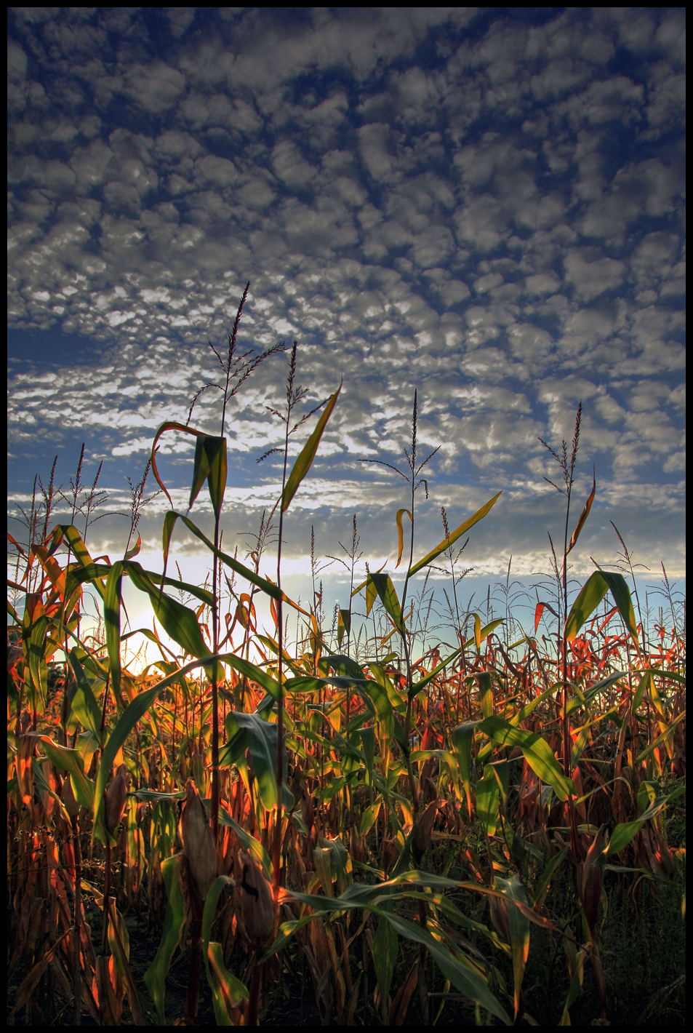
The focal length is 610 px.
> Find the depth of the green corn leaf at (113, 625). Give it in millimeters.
roughly 1317 millimeters
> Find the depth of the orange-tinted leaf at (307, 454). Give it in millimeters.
roughly 1319 millimeters
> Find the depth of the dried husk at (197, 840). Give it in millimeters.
roughly 1311 millimeters
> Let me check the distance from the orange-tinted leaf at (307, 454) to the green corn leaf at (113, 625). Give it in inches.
roughly 22.1 inches
